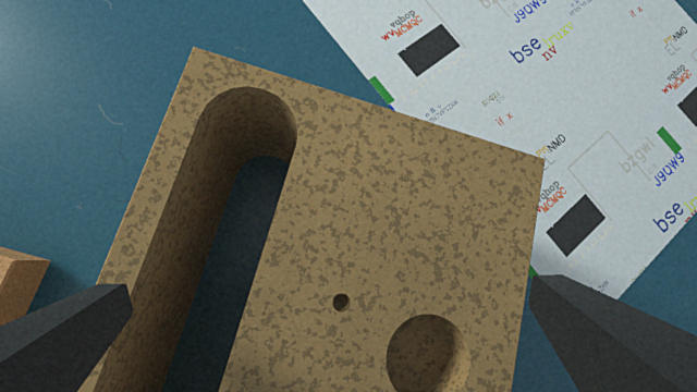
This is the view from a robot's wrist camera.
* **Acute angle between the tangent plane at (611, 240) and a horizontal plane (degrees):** 0
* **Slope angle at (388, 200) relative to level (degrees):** 0
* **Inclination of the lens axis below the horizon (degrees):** 76
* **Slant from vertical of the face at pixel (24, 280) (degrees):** 0
